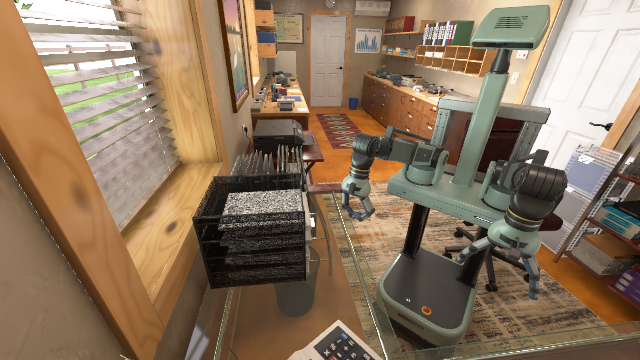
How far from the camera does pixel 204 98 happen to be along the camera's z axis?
1.157 meters

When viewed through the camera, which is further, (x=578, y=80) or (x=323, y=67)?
(x=323, y=67)

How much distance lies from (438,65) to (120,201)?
427.1 cm

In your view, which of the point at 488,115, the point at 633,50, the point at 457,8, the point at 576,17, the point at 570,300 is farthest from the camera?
the point at 457,8

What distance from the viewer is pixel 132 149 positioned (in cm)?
93.6

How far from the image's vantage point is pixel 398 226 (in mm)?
2366

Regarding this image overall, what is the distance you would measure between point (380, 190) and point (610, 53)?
218.2 centimetres

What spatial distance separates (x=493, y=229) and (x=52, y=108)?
814 mm

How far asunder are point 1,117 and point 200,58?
0.915 meters

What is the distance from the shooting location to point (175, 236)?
0.816m

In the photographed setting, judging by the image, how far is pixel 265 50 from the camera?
3.526 m

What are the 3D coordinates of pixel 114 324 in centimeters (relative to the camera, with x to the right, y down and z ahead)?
(-39.2, 27.5, 48.2)

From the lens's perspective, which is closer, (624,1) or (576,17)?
(624,1)

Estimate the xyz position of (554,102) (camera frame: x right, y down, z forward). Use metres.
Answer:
(2.286, -0.755, 2.467)

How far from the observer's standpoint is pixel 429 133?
343.0 centimetres

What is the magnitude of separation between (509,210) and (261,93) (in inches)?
122.75

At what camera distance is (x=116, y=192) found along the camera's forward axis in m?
0.786

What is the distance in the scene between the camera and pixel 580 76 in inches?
88.19

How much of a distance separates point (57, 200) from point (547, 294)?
2508 mm

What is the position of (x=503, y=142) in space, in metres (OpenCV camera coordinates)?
(1.286, -0.263, 1.774)

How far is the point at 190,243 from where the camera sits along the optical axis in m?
0.848

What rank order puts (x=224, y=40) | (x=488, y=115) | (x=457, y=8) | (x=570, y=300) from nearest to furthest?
(x=488, y=115) < (x=224, y=40) < (x=570, y=300) < (x=457, y=8)

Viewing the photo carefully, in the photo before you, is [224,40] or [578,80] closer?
[224,40]
